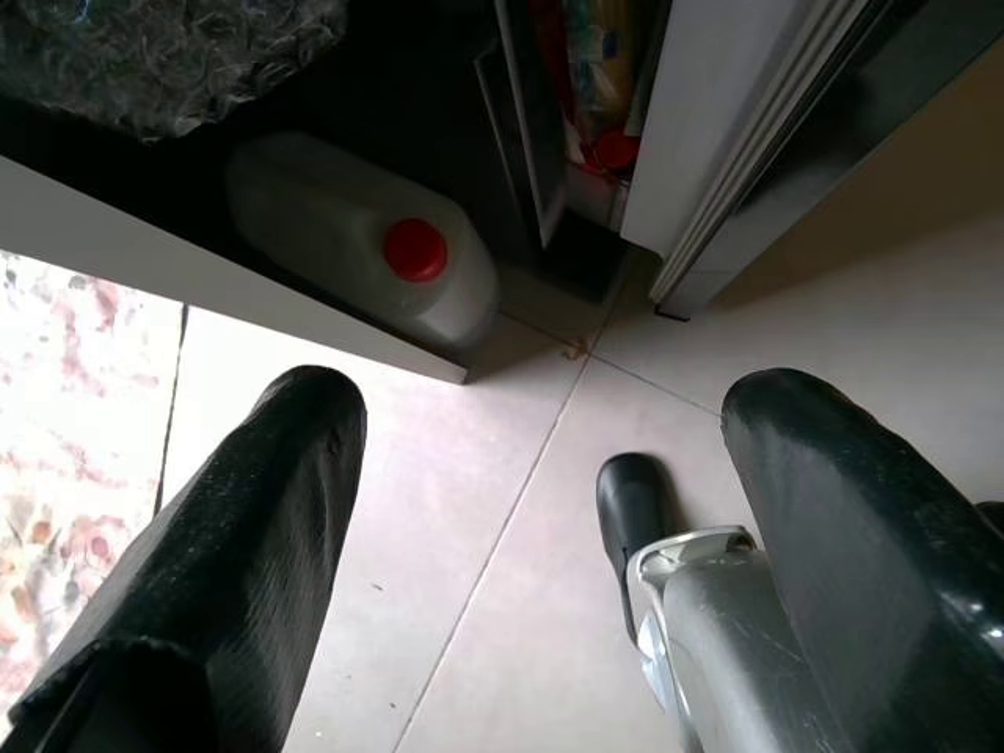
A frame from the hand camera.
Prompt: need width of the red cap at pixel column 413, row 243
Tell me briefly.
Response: Roughly 4.2 cm.

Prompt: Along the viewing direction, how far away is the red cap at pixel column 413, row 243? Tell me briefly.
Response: Depth: 43.7 cm.

